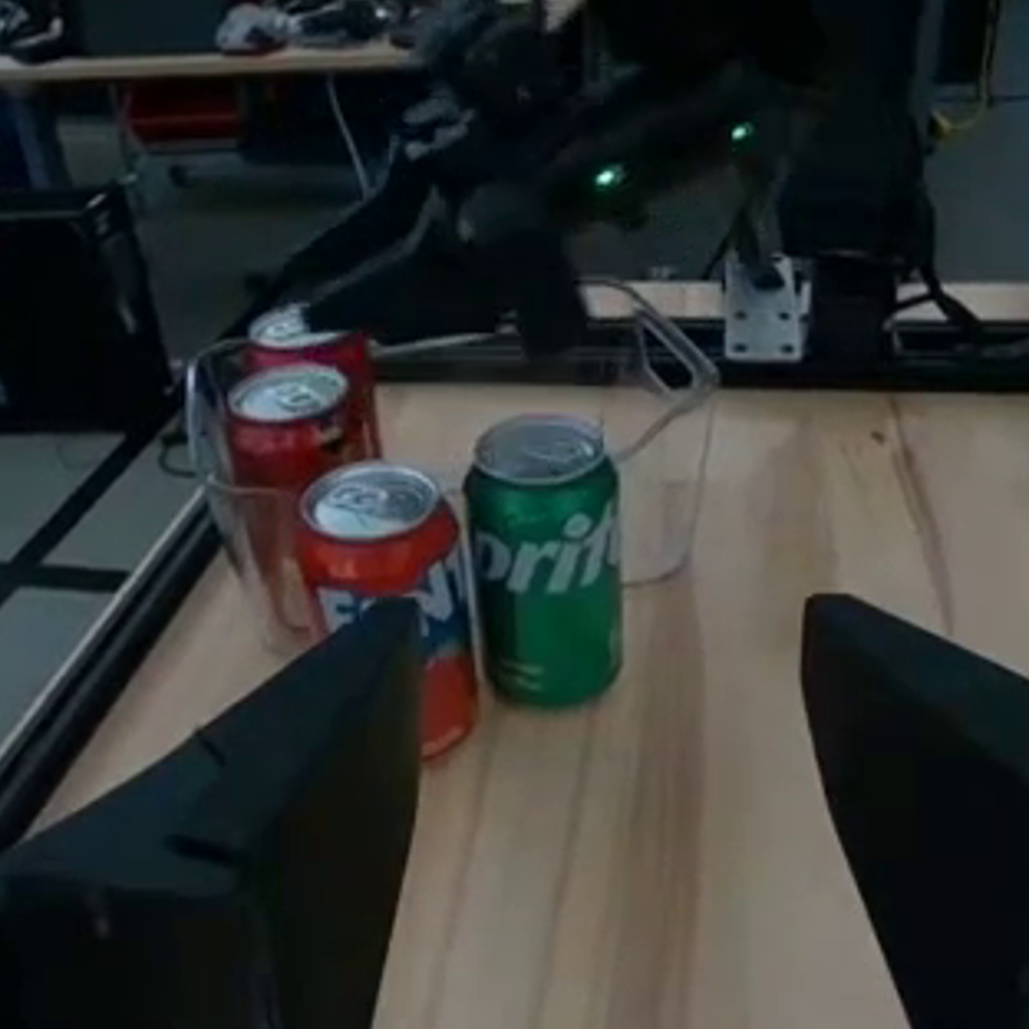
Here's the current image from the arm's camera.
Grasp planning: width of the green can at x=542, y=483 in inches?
About 2.3 inches across.
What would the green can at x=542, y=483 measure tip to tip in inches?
4.9 inches end to end.
